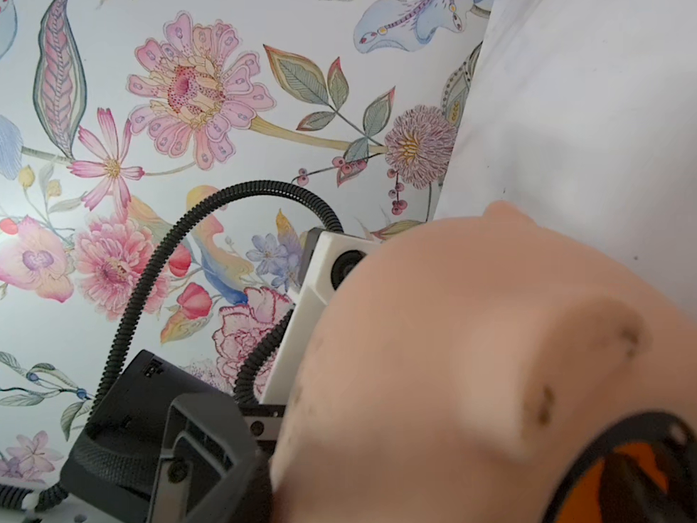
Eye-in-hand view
Based on this photo, what's the distance between the spot at pixel <671, 423> and the spot at pixel <570, 50>, in centimeters? Roughly is fine.
Answer:
21 cm
Based on this photo, what's the distance between the spot at pixel <72, 297> and the spot at pixel <309, 33>, in centimeters? Roughly is fine.
Answer:
41 cm
Based on this photo, what's the distance between the spot at pixel <692, 201> and the spot at pixel <209, 326>, in centimeters? Roughly is fine.
Answer:
60 cm
Range to the spot at pixel <254, 219>, in centimeters? Roughly is fine.
Answer:
60 cm
